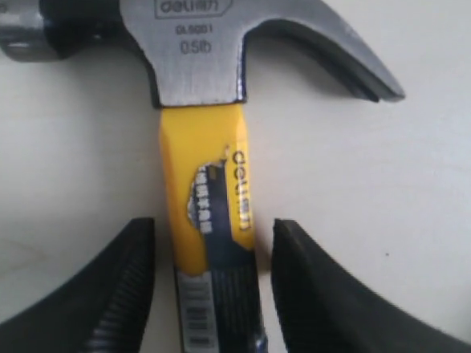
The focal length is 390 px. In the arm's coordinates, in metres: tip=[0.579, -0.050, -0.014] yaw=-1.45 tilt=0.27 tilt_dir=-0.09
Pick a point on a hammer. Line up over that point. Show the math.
Hammer: pixel (188, 20)
Spot straight below the gripper: (218, 247)
Error right in the picture ≈ -0.008 m
Error up in the picture ≈ 0.063 m
Picture right, in the arm's axes = (cos(yaw), sin(yaw)) = (cos(-1.45), sin(-1.45)) = (0.121, -0.993)
Picture up, in the arm's axes = (-sin(yaw), cos(yaw)) = (0.993, 0.121)
Move = error right × picture right + error up × picture up = -0.008 × (0.121, -0.993) + 0.063 × (0.993, 0.121) = (0.062, 0.016) m
New position = tip + move = (0.579, -0.050) + (0.062, 0.016) = (0.641, -0.034) m
Distance to move = √(0.062² + 0.016²) = 0.064 m
Lined up before moving (within 0.02 m)? 0.064 ≥ 0.02, so no
